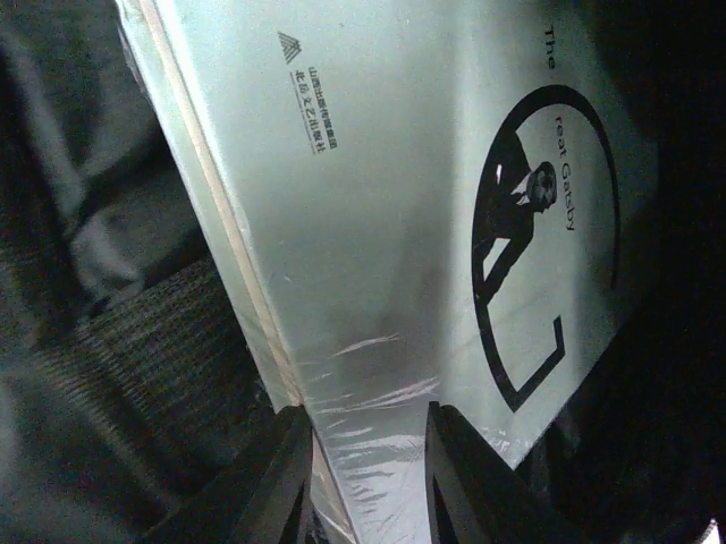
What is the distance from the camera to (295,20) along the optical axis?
0.285 feet

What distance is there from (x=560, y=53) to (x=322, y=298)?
12.5 cm

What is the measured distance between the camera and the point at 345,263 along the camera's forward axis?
0.10m

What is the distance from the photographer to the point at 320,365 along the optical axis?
10.1 cm

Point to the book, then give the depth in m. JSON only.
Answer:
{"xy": [397, 170], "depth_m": 0.110}

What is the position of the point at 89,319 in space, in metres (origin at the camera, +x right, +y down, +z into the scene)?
(-0.058, 0.010, 0.093)

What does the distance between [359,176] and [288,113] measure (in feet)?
0.07

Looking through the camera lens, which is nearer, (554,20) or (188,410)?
(188,410)

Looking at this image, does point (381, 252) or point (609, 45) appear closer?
point (381, 252)

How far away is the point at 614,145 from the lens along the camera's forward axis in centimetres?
19.3

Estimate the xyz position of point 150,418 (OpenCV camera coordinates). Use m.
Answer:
(-0.050, 0.034, 0.103)

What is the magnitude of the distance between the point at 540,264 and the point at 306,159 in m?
0.10

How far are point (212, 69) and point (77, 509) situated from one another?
0.09m

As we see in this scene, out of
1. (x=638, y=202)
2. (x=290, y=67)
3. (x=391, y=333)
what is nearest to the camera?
(x=290, y=67)

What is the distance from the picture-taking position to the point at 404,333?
0.390 ft

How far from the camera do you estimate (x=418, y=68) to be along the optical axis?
4.35 inches

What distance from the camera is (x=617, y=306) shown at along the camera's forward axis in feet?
0.69

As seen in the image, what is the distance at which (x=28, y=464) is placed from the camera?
3.46 inches
